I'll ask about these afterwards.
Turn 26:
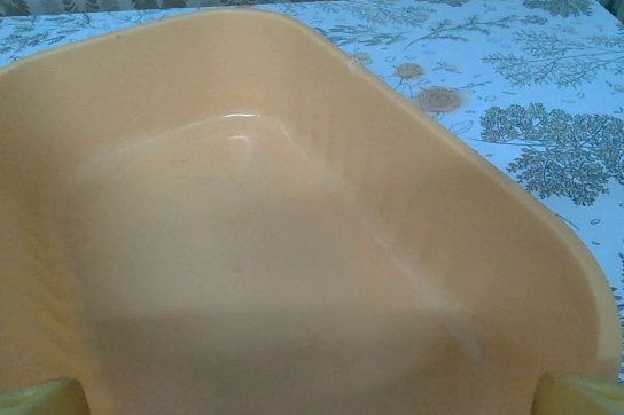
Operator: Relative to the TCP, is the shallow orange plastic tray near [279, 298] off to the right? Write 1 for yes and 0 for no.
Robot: 0
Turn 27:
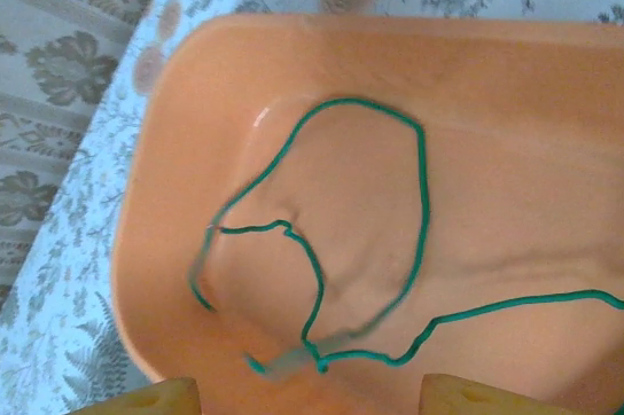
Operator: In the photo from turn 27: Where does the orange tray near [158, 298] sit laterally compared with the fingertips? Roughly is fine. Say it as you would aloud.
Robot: Left: eight centimetres
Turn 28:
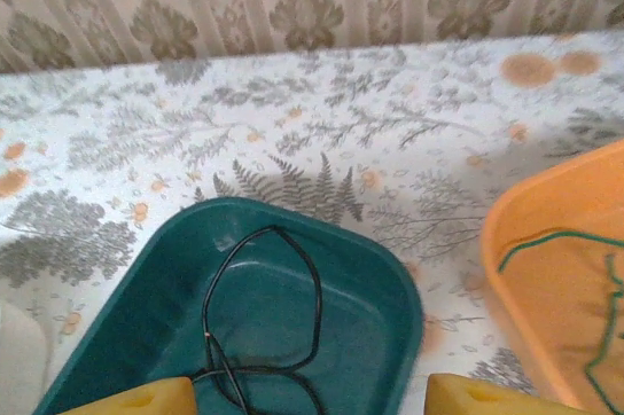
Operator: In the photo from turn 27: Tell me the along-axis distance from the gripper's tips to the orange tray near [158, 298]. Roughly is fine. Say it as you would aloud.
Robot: Thirteen centimetres
